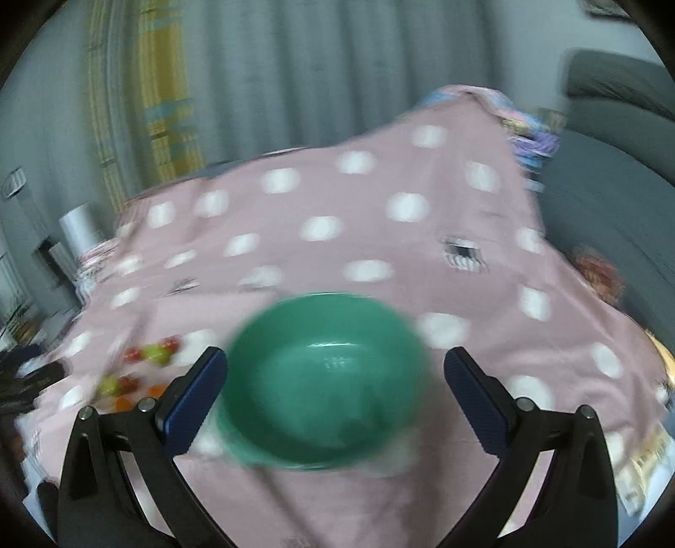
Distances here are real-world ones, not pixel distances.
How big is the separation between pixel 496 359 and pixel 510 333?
0.212 ft

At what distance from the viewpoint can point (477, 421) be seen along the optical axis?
2.80 inches

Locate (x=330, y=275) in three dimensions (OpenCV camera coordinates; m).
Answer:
(-0.016, 0.001, 0.480)

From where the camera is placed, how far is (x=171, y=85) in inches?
27.75

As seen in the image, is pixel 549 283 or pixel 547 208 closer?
pixel 549 283

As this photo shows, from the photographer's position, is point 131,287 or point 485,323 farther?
point 131,287

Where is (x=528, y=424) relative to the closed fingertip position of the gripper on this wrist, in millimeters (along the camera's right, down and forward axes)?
(55, 7, -78)

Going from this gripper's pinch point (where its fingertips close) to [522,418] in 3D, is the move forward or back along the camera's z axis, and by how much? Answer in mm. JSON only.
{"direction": "back", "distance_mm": 75}

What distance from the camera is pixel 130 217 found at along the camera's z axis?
609 mm

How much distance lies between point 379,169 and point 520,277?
41.0 centimetres

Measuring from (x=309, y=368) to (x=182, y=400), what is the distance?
255 mm

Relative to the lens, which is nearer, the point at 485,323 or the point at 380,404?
the point at 380,404

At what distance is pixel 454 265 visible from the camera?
46.2 cm

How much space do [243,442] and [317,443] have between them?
0.088 metres

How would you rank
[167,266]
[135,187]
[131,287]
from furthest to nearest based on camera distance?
[135,187]
[167,266]
[131,287]

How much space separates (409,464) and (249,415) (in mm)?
170

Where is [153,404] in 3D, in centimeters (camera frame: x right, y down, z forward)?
(-6.1, 4.2, 6.0)

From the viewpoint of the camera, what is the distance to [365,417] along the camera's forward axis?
0.248 m

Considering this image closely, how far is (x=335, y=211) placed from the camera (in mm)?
610

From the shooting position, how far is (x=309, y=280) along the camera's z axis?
476mm

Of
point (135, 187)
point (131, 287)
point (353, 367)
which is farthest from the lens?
point (135, 187)

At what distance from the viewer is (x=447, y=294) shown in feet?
1.352

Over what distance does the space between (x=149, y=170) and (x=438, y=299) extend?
1266 mm

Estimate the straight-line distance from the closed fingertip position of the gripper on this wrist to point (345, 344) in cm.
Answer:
20.3

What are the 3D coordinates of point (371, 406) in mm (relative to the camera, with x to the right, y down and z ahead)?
(36, 144, 258)

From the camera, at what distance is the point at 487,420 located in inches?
2.56

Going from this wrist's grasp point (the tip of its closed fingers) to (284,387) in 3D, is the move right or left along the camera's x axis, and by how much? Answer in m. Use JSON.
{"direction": "left", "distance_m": 0.067}
